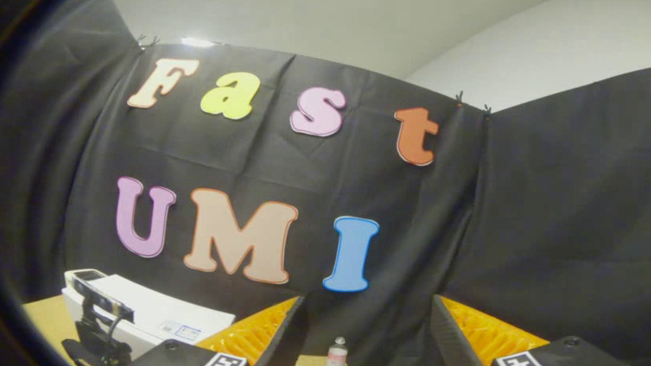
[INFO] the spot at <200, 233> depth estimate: 795 millimetres
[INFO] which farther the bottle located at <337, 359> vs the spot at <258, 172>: the spot at <258, 172>
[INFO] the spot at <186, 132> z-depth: 851 millimetres
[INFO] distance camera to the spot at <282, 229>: 857 millimetres
